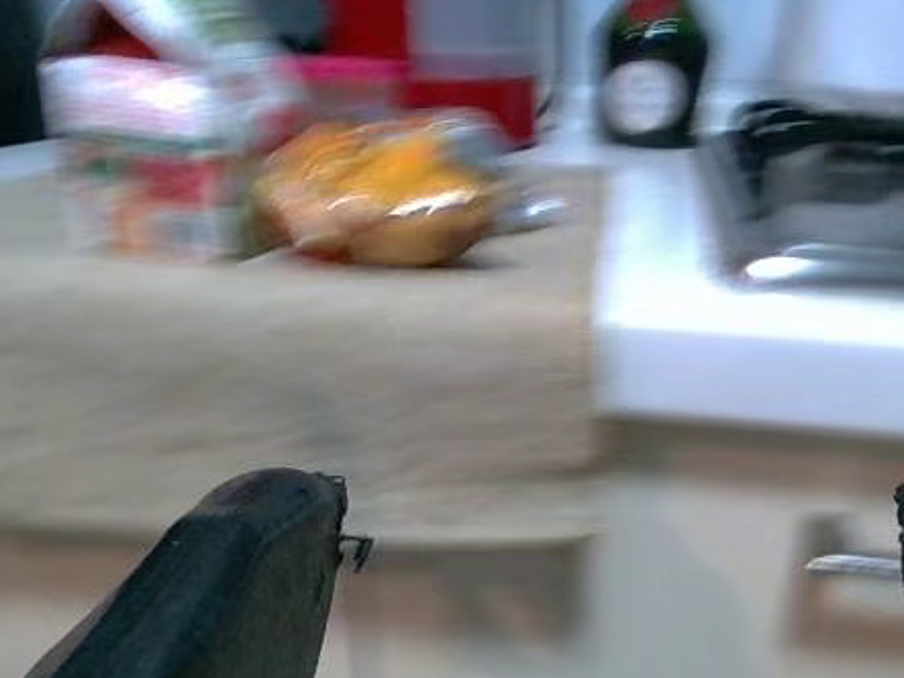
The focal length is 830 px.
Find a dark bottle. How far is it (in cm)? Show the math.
Pixel: (651, 37)
Endpoints: (600, 40), (708, 44)
Span in the image = sqrt((708 - 600)^2 + (44 - 40)^2) = 108 px
True span: about 8.8 cm
Distance from the camera = focal length * true span / span in the image = 830 * 8.8 / 108 = 67.6 cm
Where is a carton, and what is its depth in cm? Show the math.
Pixel: (170, 94)
Endpoints: (49, 132), (304, 96)
Span in the image = sqrt((304 - 49)^2 + (132 - 96)^2) = 258 px
True span: about 10.2 cm
Distance from the camera = focal length * true span / span in the image = 830 * 10.2 / 258 = 32.8 cm
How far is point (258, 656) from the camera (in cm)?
7.3
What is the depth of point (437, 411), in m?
0.30
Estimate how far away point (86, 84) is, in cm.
31.2
